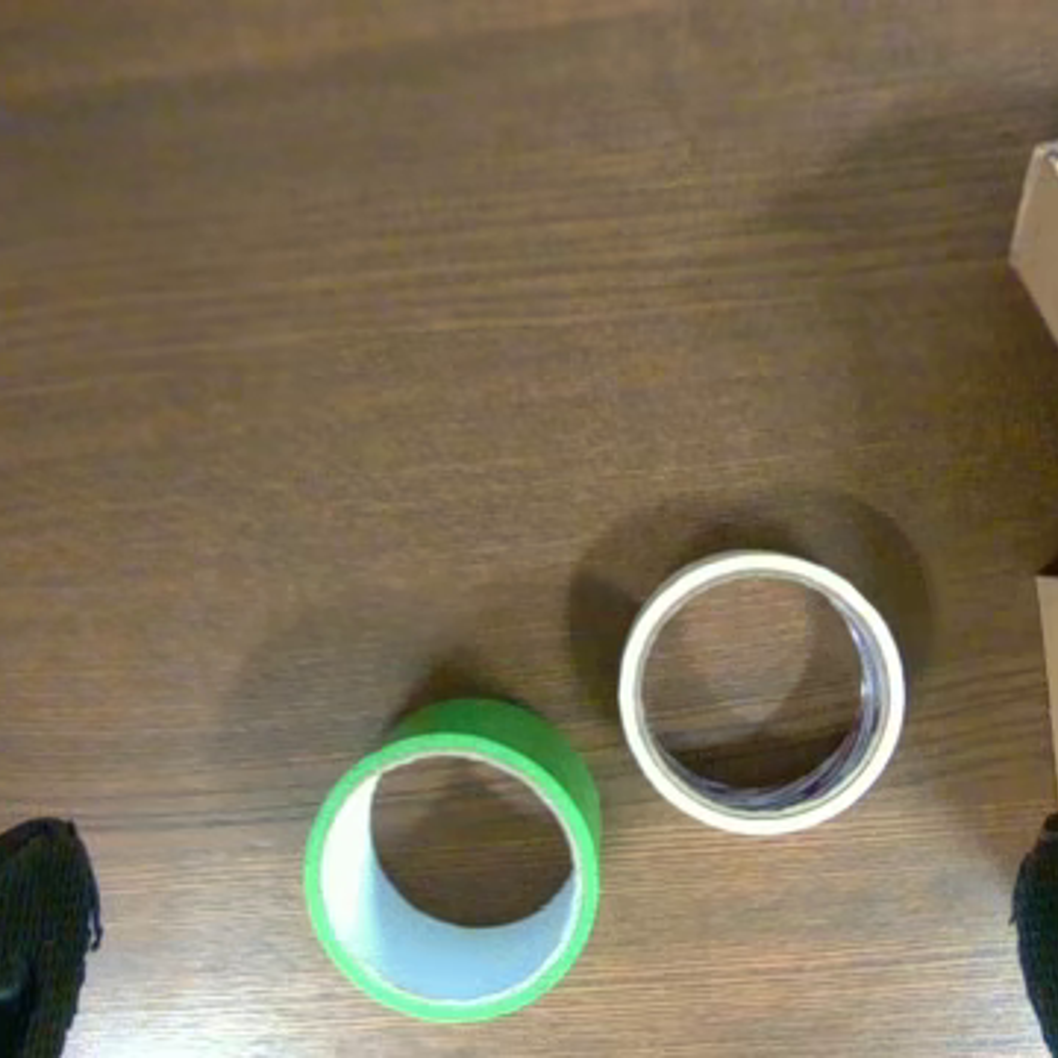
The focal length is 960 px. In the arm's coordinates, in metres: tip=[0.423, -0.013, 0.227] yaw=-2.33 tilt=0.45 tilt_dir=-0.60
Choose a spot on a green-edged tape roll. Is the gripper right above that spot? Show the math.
Green-edged tape roll: pixel (448, 971)
Going straight down, the gripper lands at: (622, 622)
Error right in the image ≈ -0.053 m
Error up in the image ≈ -0.111 m
Image right, in the arm's axes = (cos(yaw), sin(yaw)) = (cos(-2.33), sin(-2.33)) = (-0.688, -0.725)
Image up, in the arm's axes = (-sin(yaw), cos(yaw)) = (0.725, -0.688)
Move = error right * image right + error up * image up = -0.053 * (-0.688, -0.725) + (-0.111) * (0.725, -0.688) = (-0.044, 0.115) m
Goal = tip + move = (0.423, -0.013) + (-0.044, 0.115) = (0.379, 0.102) m
Distance to move = sqrt((-0.044)^2 + 0.115^2) = 0.123 m
Lined up (within 0.02 m)? 0.123 >= 0.02, so no
